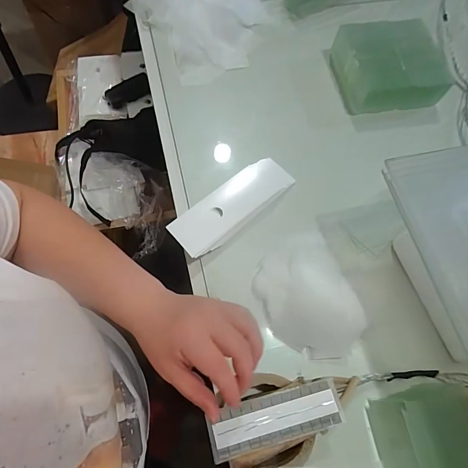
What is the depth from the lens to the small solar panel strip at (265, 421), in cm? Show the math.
Edge pixels: (209, 440), (339, 400)
Actual size across the line of sight ≈ 13.5 cm
Size in pixels = √((339 − 209)² + (440 − 400)²) = 136 px
Focal length ≈ 320 px
Depth = focal length × actual size ÷ size in pixels = 320 × 13.5 ÷ 136 = 31.8 cm
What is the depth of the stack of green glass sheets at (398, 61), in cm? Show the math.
Edge pixels: (329, 68), (448, 69)
Actual size across the line of sight ≈ 18.5 cm
Size in pixels = √((448 − 329)² + (69 − 68)²) = 119 px
Depth = focal length × actual size ÷ size in pixels = 320 × 18.5 ÷ 119 = 49.7 cm
